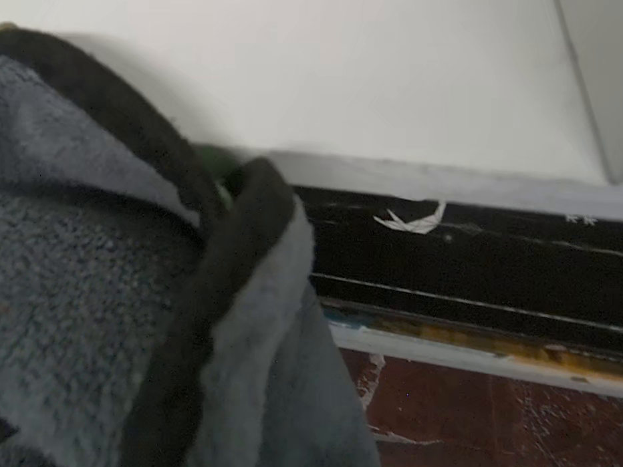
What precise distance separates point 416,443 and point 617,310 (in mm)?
154

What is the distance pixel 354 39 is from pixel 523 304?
12.9 centimetres

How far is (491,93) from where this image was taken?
0.311 ft

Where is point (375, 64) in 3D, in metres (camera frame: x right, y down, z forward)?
(0.012, -0.032, 0.096)

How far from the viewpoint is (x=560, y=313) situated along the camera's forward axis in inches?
7.64

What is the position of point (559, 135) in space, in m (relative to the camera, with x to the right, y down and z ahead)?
(0.041, -0.017, 0.092)

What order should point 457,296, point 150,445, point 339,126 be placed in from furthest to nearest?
point 457,296
point 339,126
point 150,445

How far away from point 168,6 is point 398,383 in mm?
277

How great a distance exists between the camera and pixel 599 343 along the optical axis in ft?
0.631

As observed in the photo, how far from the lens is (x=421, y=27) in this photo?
0.332 feet

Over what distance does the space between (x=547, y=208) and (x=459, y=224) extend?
0.107m

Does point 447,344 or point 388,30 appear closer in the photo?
point 388,30

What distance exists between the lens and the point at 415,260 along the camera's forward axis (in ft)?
0.637

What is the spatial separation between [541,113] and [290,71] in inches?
1.77

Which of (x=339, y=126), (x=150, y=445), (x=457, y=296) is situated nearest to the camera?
(x=150, y=445)

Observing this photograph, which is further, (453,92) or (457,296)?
(457,296)

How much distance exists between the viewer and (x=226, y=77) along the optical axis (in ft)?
0.299

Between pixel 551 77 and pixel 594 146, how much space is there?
0.015 m

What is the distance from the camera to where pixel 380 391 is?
0.321 m

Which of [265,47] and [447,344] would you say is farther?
[447,344]

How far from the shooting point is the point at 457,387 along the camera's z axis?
33.0 cm

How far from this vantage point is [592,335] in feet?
0.633

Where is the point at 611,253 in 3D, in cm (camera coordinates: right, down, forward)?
(10.4, 0.5, 20.4)
